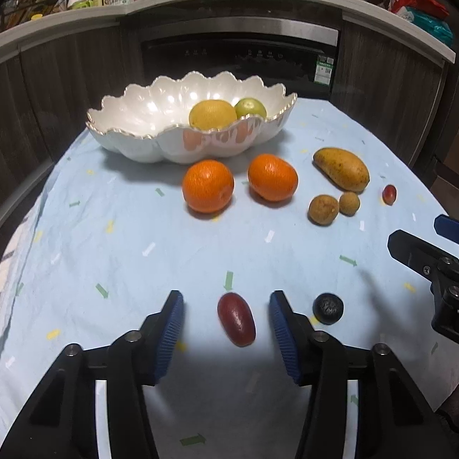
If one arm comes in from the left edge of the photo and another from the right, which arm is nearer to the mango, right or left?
right

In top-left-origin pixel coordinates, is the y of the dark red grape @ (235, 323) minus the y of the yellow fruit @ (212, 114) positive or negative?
positive

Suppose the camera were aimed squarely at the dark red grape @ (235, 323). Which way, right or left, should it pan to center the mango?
right

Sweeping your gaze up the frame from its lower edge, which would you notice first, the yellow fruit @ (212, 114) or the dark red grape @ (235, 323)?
the dark red grape

